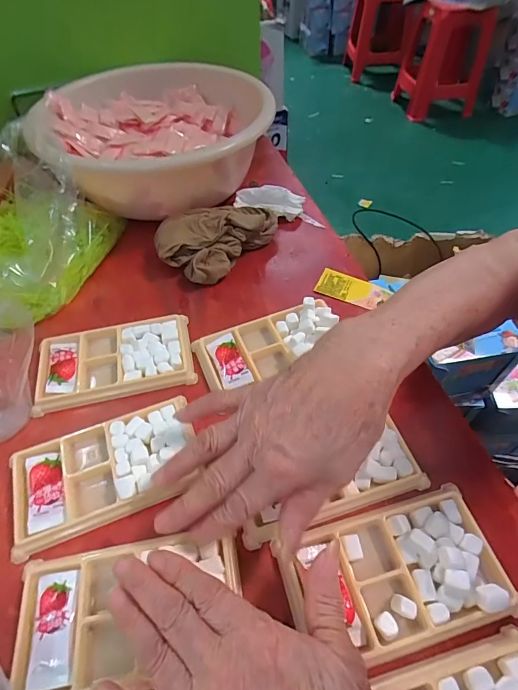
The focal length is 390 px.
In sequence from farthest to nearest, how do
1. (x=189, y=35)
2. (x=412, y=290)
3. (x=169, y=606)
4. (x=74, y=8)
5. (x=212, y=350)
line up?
(x=74, y=8)
(x=189, y=35)
(x=212, y=350)
(x=412, y=290)
(x=169, y=606)

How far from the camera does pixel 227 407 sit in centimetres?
26.3

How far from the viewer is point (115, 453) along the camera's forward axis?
0.974 feet

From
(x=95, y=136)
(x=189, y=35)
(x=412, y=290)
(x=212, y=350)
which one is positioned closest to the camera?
(x=412, y=290)

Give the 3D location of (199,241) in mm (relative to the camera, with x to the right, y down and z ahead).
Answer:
(-63, -110, 417)

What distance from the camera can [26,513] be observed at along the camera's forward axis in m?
0.273

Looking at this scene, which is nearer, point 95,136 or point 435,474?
point 435,474

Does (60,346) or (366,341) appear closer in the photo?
(366,341)

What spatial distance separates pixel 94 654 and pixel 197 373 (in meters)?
0.204

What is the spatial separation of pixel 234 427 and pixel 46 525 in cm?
15.0

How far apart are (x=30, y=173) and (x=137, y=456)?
1.076 ft

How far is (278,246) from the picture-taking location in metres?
0.456

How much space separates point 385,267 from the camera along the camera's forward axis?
1138 mm

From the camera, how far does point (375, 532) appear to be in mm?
273

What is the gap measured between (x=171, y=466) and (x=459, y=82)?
8.458 feet

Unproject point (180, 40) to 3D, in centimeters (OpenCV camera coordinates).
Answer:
(-16.5, -64.0, 82.8)

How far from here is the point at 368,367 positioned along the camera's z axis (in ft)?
0.744

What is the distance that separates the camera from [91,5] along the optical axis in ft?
2.858

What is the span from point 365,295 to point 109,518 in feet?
0.995

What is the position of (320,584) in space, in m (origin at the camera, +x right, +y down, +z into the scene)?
(0.033, 0.129, 0.213)

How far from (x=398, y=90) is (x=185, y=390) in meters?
2.269

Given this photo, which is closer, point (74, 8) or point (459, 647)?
point (459, 647)

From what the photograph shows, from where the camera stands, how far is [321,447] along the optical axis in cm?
21.7
